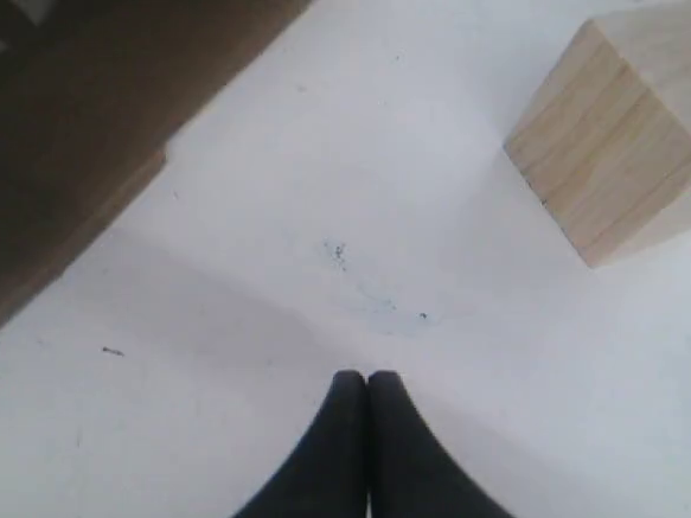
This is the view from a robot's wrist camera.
> Which way and how far, horizontally and vertically, to line the fingers up with the cube in metres?
right 0.080 / up 0.048
